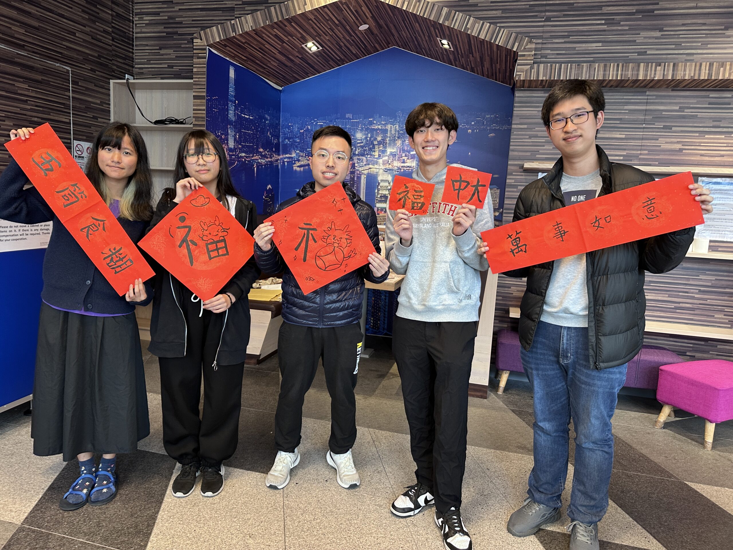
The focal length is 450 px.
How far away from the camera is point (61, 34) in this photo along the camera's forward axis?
3.41 meters

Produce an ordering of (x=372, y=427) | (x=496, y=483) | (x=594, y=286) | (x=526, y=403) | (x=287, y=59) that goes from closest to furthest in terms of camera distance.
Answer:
(x=594, y=286)
(x=496, y=483)
(x=372, y=427)
(x=526, y=403)
(x=287, y=59)

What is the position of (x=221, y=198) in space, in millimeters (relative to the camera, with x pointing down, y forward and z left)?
(-312, 1836, 588)

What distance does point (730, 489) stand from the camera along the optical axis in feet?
7.08

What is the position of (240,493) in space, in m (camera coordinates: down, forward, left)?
(0.92, 1.90, 0.53)

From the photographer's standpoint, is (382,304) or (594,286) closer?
(594,286)

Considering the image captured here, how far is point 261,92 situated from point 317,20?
97 cm

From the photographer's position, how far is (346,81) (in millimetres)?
4289

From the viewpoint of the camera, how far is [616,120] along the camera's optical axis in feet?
10.5

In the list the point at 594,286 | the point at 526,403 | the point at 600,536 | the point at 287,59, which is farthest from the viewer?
the point at 287,59

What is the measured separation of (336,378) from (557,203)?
3.60ft

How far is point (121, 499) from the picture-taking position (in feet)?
6.03

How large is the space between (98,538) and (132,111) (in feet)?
12.1

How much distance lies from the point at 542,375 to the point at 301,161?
3521 mm

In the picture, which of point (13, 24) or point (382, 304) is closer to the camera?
point (13, 24)

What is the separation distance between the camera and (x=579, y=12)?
10.4 feet

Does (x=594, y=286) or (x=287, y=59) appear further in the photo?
(x=287, y=59)

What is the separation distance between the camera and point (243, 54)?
3557mm

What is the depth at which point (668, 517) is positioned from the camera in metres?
1.90

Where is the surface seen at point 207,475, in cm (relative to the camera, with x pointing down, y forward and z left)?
(85, 192, 68)

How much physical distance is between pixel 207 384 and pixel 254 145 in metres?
2.73

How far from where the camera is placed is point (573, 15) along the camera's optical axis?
3178 mm

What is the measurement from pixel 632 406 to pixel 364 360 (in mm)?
2000
